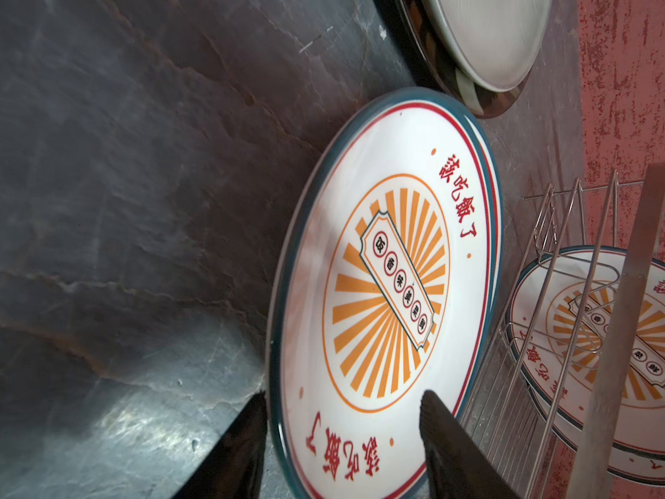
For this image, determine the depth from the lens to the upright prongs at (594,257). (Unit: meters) Around 0.23 m.
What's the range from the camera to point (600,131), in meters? Depth: 0.47 m.
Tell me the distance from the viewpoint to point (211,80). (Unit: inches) Roughly 4 in from the viewpoint.
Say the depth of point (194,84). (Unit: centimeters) 10 cm, roughly.
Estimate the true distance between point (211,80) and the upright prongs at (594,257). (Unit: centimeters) Best guess: 30 cm.
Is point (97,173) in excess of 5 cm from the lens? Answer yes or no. Yes
